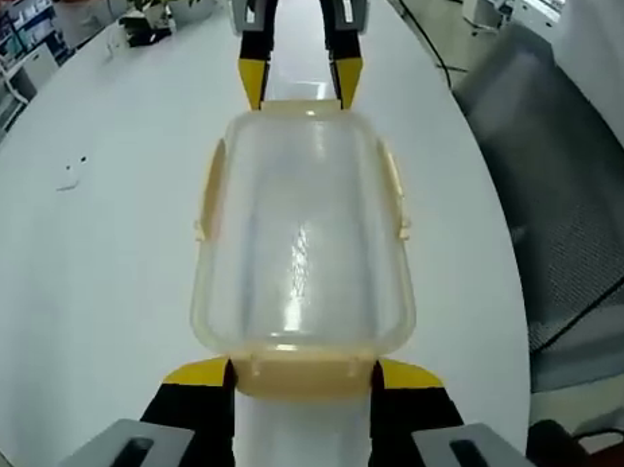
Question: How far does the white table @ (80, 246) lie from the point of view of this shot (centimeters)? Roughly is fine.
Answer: Around 27 cm.

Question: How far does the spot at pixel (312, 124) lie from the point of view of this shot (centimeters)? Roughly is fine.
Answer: Around 21 cm.

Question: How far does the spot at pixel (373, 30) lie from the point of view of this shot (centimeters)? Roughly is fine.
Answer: Around 49 cm.

